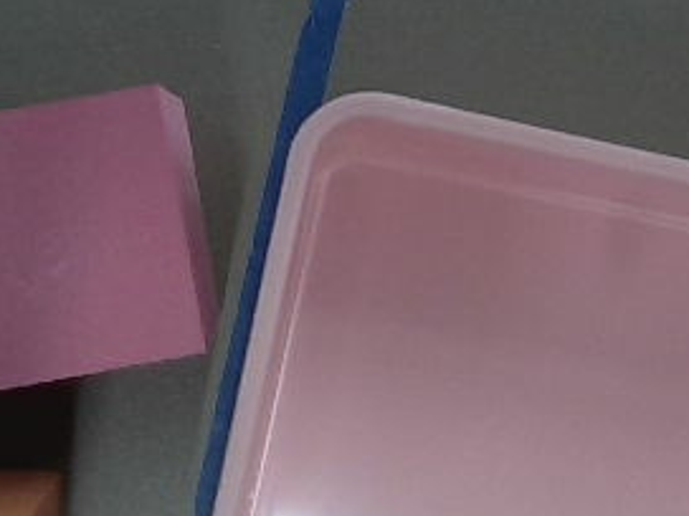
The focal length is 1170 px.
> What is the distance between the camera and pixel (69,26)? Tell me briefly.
Looks like 11.8 inches.
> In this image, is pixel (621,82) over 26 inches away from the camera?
no
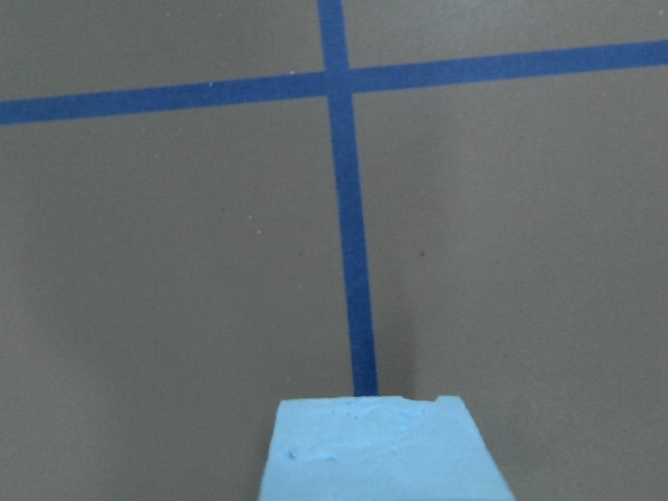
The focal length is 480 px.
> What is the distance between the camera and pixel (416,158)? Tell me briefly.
Looks like 7.5 inches.
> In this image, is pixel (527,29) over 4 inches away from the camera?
yes
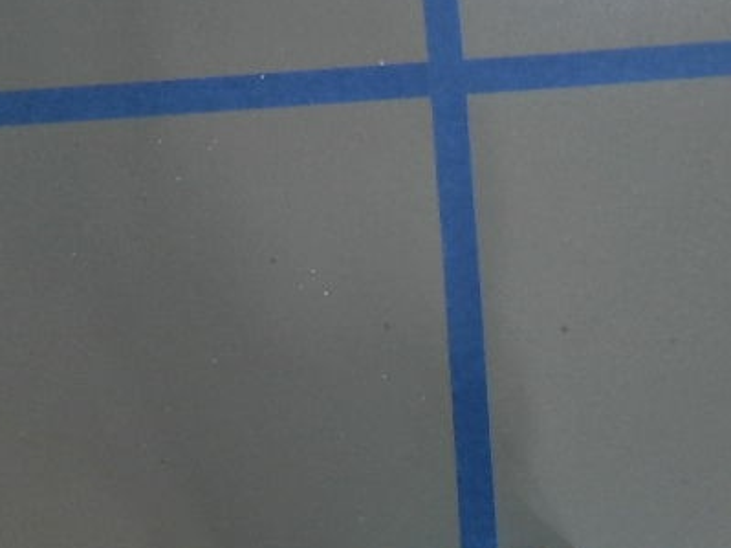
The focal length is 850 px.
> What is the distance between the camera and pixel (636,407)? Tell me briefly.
Looks like 8.8 inches.
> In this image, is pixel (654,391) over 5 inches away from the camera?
yes
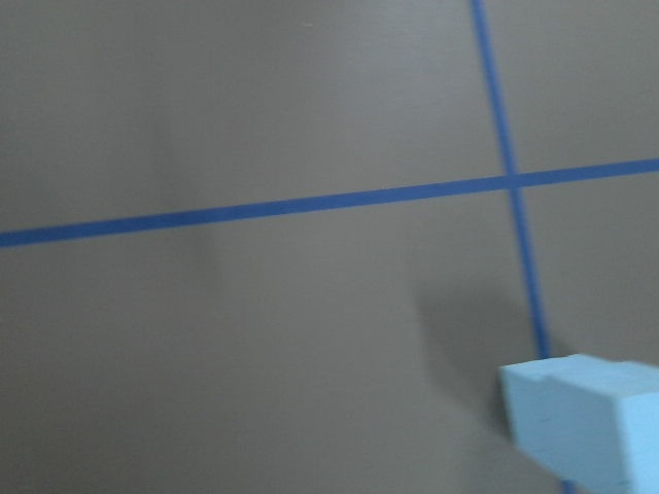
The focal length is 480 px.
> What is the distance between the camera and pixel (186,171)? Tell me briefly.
Looks like 12.8 inches.
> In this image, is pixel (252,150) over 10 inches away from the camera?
yes
